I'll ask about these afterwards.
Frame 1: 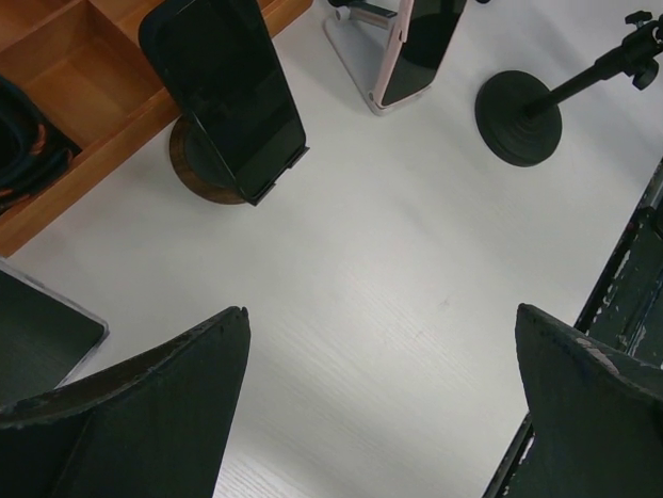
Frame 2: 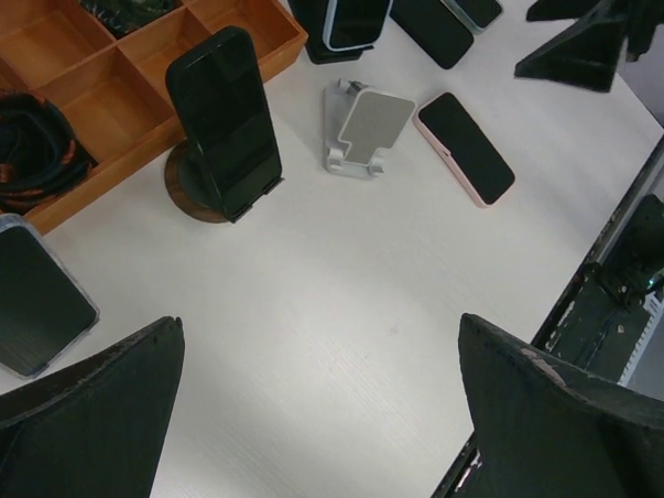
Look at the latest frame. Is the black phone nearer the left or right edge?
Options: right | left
left

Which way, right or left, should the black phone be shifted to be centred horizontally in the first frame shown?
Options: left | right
right

